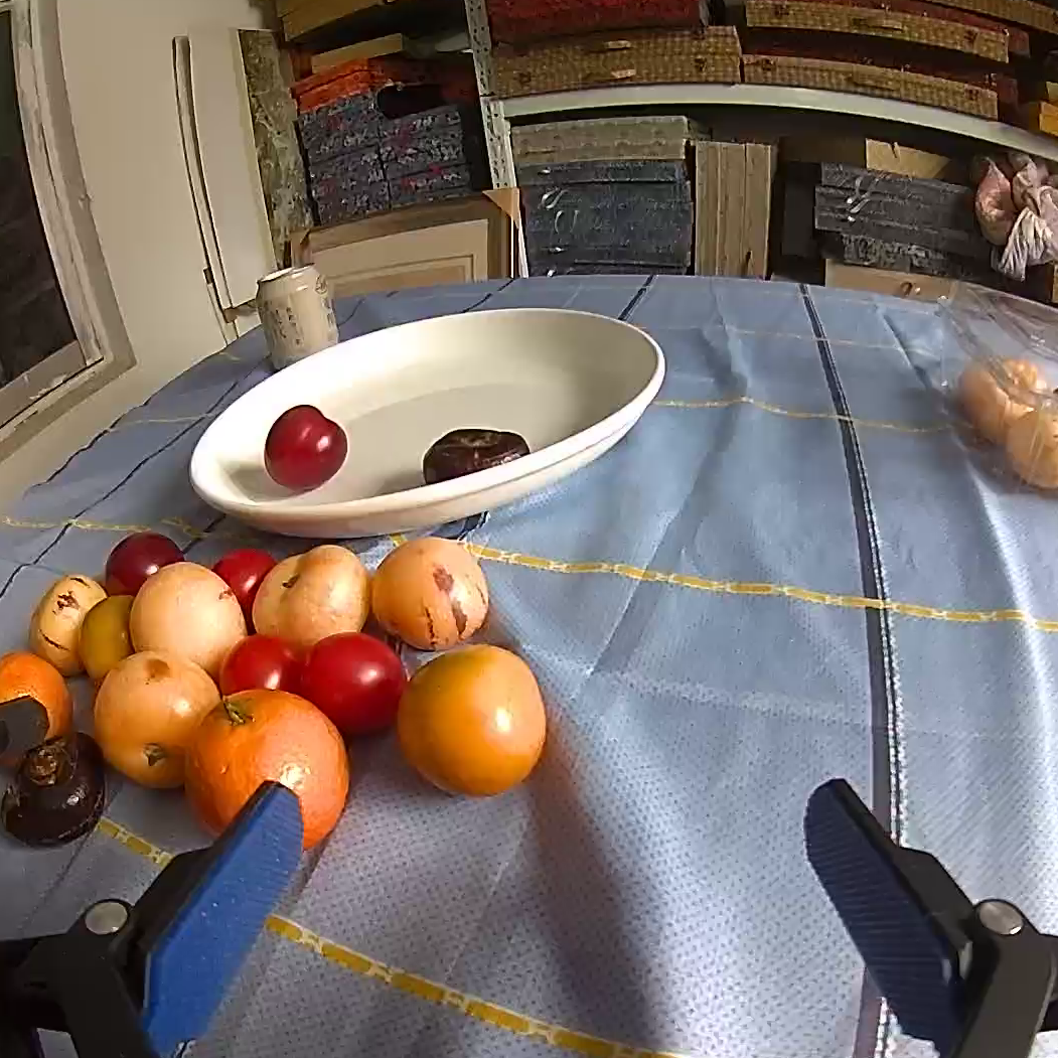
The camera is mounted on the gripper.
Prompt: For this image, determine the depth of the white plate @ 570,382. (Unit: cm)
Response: It's about 34.7 centimeters away.

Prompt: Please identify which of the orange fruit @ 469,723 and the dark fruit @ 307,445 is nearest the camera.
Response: The orange fruit, I think.

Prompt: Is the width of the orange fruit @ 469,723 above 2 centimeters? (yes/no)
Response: yes

